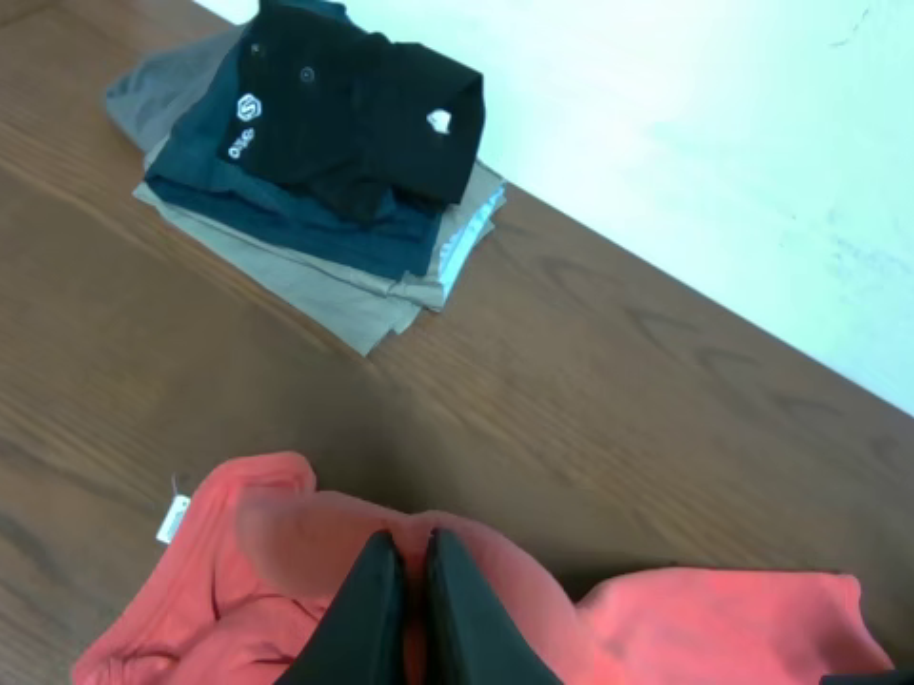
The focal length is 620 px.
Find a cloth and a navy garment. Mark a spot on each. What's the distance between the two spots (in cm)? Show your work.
Cloth: at (337, 132), depth: about 53.9 cm
Navy garment: at (202, 183), depth: about 51.7 cm
Offset across the image: about 12.1 cm
Depth offset = 53.9 - 51.7 = 2.2 cm
Total distance = sqrt(offset across the image^2 + depth offset^2) = sqrt(12.1^2 + 2.2^2) = 12.3 cm
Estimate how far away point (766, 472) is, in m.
0.628
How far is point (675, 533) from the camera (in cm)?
54.9
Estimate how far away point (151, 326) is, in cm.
48.8
